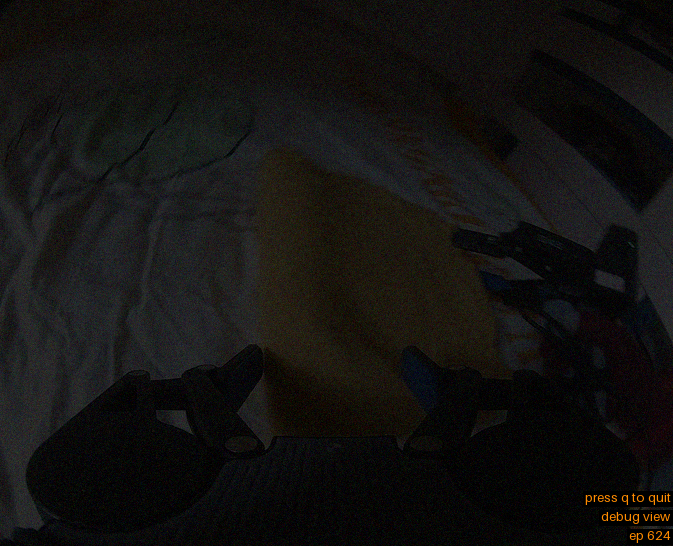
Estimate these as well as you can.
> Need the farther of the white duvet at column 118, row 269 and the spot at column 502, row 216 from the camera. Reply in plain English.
The spot at column 502, row 216 is further.
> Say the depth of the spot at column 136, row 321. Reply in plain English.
It's about 13.8 cm away.
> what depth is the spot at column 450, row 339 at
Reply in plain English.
The camera is 21.7 cm from the spot at column 450, row 339.
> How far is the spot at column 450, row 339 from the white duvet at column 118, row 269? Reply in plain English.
About 22.8 cm apart.
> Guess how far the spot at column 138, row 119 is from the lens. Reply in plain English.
Somewhere near 25.2 cm.
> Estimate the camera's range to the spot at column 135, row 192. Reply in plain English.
It's 19.8 cm away.
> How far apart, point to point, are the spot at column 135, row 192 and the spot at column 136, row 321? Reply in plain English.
11.7 cm or so.
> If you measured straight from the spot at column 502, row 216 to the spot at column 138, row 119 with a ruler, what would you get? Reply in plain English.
Straight line: 60.3 cm.
